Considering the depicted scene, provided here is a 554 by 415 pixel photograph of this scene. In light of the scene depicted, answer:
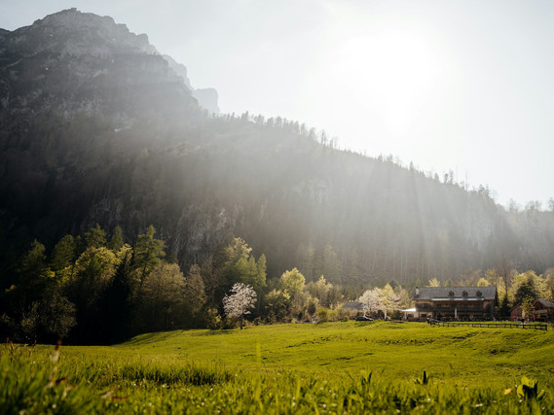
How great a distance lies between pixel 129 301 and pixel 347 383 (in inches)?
3298

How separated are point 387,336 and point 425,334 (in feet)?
20.2

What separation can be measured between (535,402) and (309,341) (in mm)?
49162

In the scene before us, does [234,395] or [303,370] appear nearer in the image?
[234,395]

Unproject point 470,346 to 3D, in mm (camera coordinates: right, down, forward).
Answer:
(26070, 18776, 41917)

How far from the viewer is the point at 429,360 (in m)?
35.4

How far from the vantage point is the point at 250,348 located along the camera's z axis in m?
47.9

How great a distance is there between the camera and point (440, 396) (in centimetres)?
488

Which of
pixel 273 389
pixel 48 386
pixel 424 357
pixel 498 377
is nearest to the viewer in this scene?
pixel 48 386

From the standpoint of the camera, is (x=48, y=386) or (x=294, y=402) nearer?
(x=48, y=386)

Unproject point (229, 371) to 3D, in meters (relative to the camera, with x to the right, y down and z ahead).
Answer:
(-1.49, 5.24, 10.23)

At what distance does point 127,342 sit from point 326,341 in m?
45.8

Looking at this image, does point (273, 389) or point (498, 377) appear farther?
point (498, 377)

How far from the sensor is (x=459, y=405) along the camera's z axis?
4.67 metres

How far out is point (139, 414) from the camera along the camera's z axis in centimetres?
437

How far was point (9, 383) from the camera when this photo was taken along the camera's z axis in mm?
3716

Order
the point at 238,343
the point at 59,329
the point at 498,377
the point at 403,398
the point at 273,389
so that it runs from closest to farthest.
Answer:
the point at 403,398 → the point at 273,389 → the point at 498,377 → the point at 238,343 → the point at 59,329

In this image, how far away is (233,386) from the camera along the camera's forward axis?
6.82 metres

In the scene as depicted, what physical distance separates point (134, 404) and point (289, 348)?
45.7m

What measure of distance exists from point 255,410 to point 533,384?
5017mm

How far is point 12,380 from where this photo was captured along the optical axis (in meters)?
3.71

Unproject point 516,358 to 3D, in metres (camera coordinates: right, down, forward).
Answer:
(27.06, 17.09, 35.00)

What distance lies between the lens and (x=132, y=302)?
3163 inches
